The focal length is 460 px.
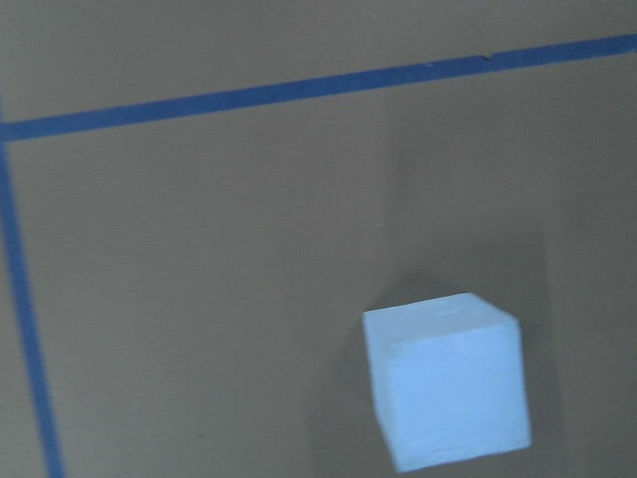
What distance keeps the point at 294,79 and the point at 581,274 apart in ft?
0.652

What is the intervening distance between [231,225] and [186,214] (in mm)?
25

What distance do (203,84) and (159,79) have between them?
23mm

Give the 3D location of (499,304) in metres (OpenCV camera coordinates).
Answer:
(0.105, 0.037, 0.268)

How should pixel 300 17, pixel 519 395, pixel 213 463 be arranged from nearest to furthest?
pixel 519 395 < pixel 300 17 < pixel 213 463

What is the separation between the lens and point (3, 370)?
25.8 cm

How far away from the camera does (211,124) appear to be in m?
0.251

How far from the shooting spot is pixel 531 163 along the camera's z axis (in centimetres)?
26.1

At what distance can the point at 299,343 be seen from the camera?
0.265m

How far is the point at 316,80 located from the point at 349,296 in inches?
4.76

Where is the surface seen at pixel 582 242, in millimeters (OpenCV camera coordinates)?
(153, 1, 267)

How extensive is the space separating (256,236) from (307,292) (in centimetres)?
4.3

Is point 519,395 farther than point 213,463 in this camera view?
No

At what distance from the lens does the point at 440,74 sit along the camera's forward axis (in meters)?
0.254

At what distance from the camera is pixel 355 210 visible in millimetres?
259

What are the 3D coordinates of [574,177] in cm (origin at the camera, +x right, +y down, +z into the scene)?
(14.6, -3.6, 26.3)

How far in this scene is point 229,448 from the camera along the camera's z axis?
26.9 centimetres

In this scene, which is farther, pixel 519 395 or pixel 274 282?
pixel 274 282

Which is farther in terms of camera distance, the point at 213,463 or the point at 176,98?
the point at 213,463

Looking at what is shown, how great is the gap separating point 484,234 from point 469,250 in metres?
0.012

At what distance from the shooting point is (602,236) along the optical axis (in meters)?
0.267

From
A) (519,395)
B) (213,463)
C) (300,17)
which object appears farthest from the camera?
(213,463)

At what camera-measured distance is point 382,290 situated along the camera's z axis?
264 millimetres
